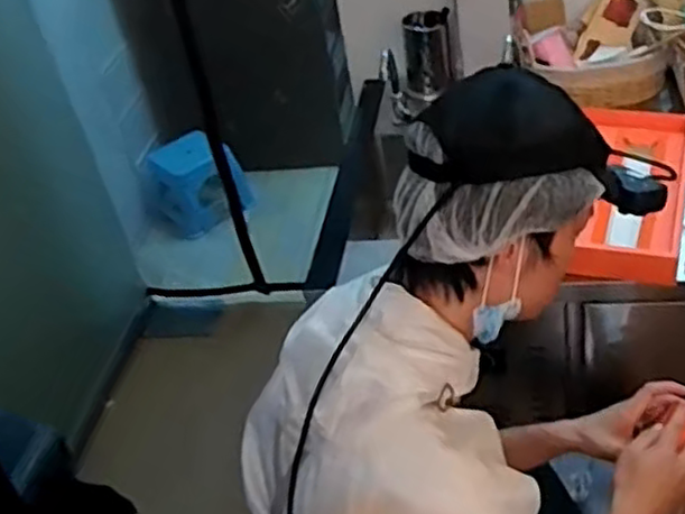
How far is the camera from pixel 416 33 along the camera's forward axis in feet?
5.39

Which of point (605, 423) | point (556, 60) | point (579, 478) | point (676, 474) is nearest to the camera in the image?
point (676, 474)

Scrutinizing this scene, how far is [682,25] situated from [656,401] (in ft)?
2.69

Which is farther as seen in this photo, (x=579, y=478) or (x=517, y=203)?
(x=579, y=478)

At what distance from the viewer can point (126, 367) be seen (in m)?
2.35

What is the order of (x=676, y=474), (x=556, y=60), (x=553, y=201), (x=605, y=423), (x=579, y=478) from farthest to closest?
(x=556, y=60), (x=579, y=478), (x=605, y=423), (x=676, y=474), (x=553, y=201)

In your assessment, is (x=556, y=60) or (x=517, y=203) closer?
(x=517, y=203)

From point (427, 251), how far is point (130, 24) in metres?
2.25

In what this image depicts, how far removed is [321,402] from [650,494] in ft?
1.34

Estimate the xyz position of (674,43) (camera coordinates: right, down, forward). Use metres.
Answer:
(0.656, -0.420, 1.453)

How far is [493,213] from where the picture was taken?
0.73 metres

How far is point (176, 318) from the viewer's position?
245.0 centimetres

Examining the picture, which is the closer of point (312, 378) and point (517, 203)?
point (517, 203)

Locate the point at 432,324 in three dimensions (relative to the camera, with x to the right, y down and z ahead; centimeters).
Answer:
(9.3, 6.7, 79.1)

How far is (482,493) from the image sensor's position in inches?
28.75

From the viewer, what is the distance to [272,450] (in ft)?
3.09

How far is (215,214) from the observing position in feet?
9.18

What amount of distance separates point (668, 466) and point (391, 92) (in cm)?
96.9

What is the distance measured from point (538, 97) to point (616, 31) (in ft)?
3.30

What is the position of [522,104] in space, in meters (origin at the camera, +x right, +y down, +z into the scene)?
(0.174, -0.146, 0.724)

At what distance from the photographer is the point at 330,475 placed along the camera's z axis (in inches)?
30.65

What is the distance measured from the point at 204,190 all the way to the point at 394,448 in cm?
215.6

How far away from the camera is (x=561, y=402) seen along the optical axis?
52.20 inches
